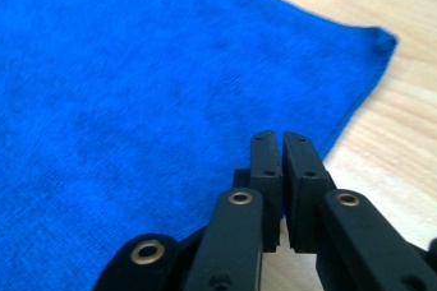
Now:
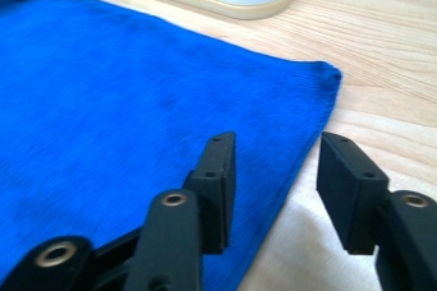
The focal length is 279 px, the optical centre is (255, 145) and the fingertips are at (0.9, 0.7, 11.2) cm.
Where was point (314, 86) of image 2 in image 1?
[366, 50]
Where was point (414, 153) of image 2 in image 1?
out of view
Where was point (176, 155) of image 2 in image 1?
[228, 94]
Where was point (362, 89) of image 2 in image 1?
[410, 62]
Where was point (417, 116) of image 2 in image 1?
out of view
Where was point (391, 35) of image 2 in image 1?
out of view
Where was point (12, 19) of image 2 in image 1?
out of view
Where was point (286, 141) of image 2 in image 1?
[335, 97]
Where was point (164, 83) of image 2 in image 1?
[217, 27]
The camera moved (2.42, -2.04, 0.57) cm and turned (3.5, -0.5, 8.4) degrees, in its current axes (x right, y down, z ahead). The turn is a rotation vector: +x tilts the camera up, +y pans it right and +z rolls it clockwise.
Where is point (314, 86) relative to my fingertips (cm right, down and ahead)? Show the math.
Same point in image 1: (366, 50)
Lens distortion: small
Without the rotation = (366, 50) rotated by (-3.5, 0.5, -8.4) degrees = (353, 53)
Parallax in x = 353 - 314 = 39 px
Pixels from centre = 353 - 255 = 98 px
Depth = (focal length × move right - pixels from centre × move ahead) / parallax = (279 × 2.42 - 98 × 0.57) / 39 = (675.18 - 55.86) / 39 = 619.32 / 39 = 15.9 cm
Right of the camera = (x - centre x) × depth / focal length = (314 - 255) × 15.9 / 279 = 3.4 cm
Down from the camera = (y - centre y) × depth / focal length = (86 - 145) × 15.9 / 279 = -3.4 cm
From the fingertips = (right, down, depth) - fingertips = (3.4, -3.4, 15.9) - (0.9, 0.7, 11.2) = (2.5, -4.1, 4.7) cm
Between the fingers? no
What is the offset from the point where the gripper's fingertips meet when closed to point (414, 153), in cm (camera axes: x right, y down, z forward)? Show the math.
Same point in image 1: out of view, so can't triangulate
Depth ≈ 13.8 cm
Right of the camera = (x - centre x) × depth / focal length = (414 - 255) × 13.8 / 279 = 7.9 cm
Down from the camera = (y - centre y) × depth / focal length = (153 - 145) × 13.8 / 279 = 0.4 cm
From the fingertips = (right, down, depth) - fingertips = (7.9, 0.4, 13.8) - (0.9, 0.7, 11.2) = (7.0, -0.3, 2.6) cm
Between the fingers? no
